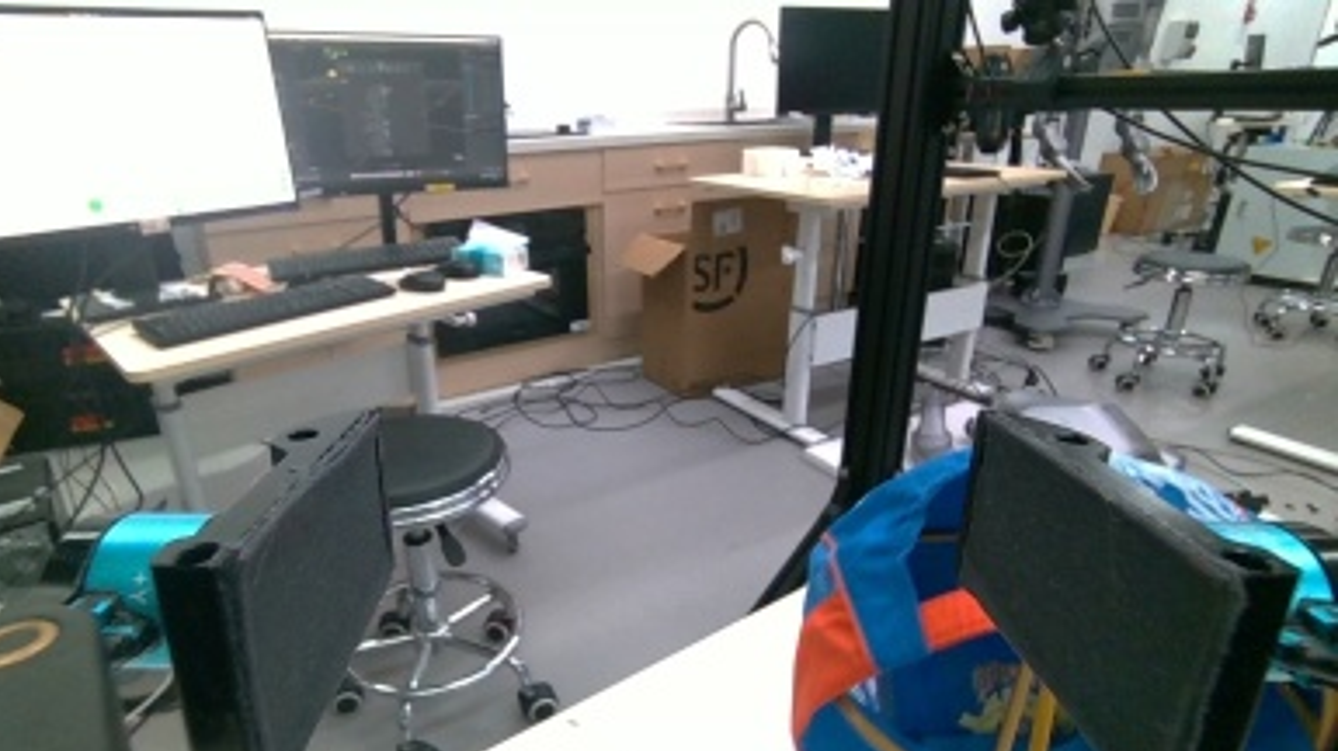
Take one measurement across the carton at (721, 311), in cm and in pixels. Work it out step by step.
True size ≈ 64.0 cm
Endpoints: (701, 202), (735, 383)
Apparent size = sqrt((735 - 701)^2 + (383 - 202)^2) = 184 px
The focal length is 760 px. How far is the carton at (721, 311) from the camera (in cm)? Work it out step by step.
Depth = focal length * true size / apparent size = 760 * 64.0 / 184 = 264.3 cm
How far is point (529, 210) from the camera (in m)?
2.573
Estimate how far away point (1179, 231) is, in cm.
453.8
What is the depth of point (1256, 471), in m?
2.004
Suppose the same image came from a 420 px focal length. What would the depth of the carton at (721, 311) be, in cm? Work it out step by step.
Depth = focal length * true size / apparent size = 420 * 64.0 / 184 = 146.1 cm
